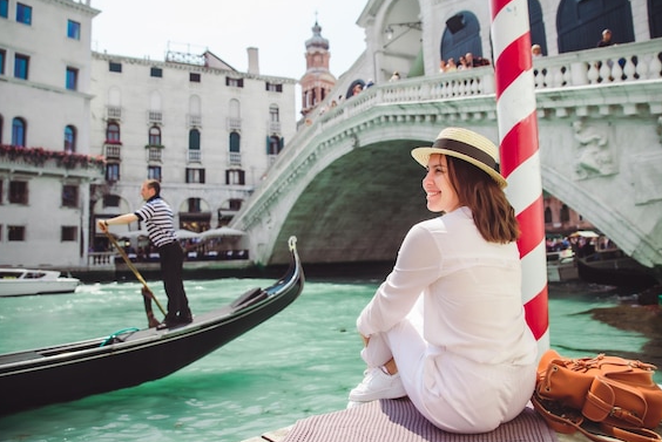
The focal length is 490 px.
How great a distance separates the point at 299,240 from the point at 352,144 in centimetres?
467

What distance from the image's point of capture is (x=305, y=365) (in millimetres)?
3510

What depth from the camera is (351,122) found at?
860 cm

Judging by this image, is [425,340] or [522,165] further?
[522,165]

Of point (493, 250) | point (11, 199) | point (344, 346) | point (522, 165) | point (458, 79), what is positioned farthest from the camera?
point (11, 199)

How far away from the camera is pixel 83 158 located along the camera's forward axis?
12983mm

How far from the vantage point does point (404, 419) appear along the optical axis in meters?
1.13

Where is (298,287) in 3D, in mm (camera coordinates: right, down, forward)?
(-306, 637, 4734)

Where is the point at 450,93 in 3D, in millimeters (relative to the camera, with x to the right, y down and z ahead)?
(1609, -1727, 6594)

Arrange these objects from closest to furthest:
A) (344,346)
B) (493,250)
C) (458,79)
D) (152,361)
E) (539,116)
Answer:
(493,250), (152,361), (344,346), (539,116), (458,79)

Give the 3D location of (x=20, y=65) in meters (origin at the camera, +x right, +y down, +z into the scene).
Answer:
(-7.81, -3.94, 12.61)

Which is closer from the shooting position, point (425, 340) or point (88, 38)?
point (425, 340)

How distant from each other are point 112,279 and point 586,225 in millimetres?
19050

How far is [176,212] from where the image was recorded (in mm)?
17473

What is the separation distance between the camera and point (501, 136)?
1699mm

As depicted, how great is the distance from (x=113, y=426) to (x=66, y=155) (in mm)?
12059

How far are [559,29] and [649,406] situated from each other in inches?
315

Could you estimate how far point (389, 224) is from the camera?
14.0 metres

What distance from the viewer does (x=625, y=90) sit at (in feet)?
14.8

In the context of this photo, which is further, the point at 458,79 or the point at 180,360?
the point at 458,79

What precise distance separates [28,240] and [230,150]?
8016mm

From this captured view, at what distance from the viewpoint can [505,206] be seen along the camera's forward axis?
44.1 inches

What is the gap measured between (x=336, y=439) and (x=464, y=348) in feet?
1.08
